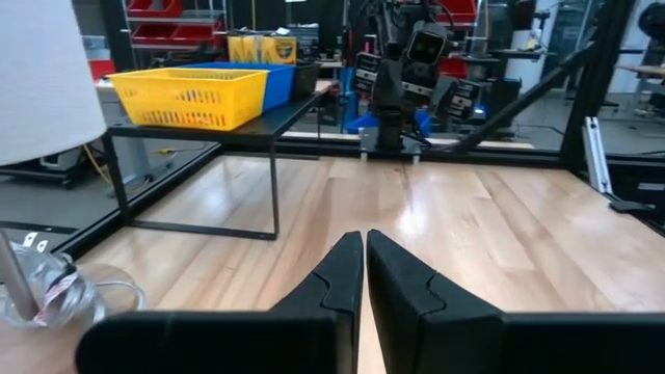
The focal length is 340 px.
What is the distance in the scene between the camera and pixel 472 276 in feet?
1.201

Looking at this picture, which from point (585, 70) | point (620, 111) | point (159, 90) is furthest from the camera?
point (620, 111)

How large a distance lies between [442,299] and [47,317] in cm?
29.9

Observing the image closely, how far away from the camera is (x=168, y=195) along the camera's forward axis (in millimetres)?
542

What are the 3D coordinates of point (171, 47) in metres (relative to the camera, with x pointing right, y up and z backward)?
(-2.065, 1.811, -4.221)

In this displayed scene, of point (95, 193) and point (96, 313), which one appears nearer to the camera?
point (96, 313)

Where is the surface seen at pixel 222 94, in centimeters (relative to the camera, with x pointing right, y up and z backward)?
(-11.7, 10.0, -35.0)

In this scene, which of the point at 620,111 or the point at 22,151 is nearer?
the point at 22,151

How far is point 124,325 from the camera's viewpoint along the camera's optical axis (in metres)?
0.035

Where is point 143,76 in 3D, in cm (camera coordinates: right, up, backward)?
(-20.8, 12.4, -36.2)

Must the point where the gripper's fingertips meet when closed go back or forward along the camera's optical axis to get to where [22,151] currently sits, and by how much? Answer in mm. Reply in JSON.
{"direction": "forward", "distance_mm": 71}

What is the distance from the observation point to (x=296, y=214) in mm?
492

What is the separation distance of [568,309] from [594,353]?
1.186ft

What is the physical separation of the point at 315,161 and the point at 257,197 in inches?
7.65

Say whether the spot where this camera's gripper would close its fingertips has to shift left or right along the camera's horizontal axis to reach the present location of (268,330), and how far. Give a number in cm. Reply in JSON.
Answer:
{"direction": "left", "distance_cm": 1.7}

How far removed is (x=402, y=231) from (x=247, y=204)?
0.237 meters

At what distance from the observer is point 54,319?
0.246 meters

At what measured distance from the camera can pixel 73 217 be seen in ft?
6.807

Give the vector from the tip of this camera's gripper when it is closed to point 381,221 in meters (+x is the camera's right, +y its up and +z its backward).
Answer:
(0.055, -0.025, -0.366)

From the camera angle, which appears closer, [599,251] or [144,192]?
[599,251]

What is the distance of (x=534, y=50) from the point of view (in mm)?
3481

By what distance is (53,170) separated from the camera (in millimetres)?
2479

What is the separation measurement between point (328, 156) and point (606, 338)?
2.304ft

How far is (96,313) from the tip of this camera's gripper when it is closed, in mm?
264

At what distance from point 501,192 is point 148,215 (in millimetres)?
562

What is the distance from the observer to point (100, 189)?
2.440m

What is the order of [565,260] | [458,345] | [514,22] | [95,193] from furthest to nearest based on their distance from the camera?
[514,22], [95,193], [565,260], [458,345]
